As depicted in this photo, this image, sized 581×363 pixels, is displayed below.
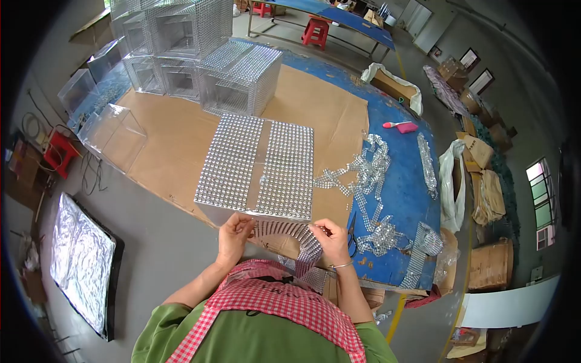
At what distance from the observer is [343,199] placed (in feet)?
2.348

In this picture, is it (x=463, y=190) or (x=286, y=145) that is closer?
(x=286, y=145)

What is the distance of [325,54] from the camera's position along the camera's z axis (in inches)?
80.74

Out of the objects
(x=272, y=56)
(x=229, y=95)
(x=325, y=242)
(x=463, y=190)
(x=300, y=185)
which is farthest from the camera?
(x=463, y=190)

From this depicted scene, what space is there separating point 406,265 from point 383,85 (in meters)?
1.379

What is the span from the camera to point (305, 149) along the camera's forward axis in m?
0.458

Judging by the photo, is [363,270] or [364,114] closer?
[363,270]

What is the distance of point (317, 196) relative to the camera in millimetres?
699

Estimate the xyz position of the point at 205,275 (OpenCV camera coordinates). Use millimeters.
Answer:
(-163, 177, 306)

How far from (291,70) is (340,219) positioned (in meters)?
0.852

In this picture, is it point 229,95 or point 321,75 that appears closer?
point 229,95

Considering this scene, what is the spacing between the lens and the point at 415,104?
48.68 inches

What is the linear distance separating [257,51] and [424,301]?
56.83 inches

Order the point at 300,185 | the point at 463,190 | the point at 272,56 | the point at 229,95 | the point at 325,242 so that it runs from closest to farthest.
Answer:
the point at 325,242
the point at 300,185
the point at 272,56
the point at 229,95
the point at 463,190

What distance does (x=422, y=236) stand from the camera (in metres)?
0.700

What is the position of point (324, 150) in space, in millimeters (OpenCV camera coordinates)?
(156, -146, 789)

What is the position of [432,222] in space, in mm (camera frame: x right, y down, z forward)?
(754, 202, 749)

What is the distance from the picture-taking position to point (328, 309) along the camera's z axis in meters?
0.243

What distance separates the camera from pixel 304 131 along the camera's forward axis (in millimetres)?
477

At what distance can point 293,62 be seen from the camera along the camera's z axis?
96.5cm

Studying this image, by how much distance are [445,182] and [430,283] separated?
659 mm

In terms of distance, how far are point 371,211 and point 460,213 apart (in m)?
0.841

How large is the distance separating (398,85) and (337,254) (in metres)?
1.630
